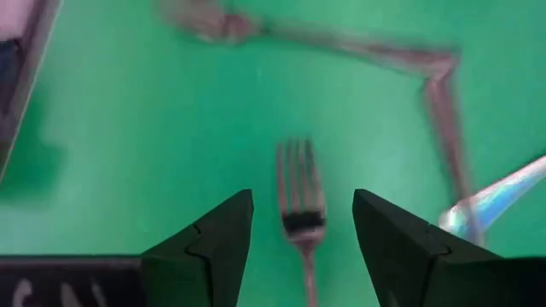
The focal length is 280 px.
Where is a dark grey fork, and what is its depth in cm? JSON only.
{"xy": [300, 205], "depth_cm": 17.3}
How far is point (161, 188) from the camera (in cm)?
18.4
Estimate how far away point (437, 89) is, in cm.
18.2
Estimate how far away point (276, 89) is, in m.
0.189
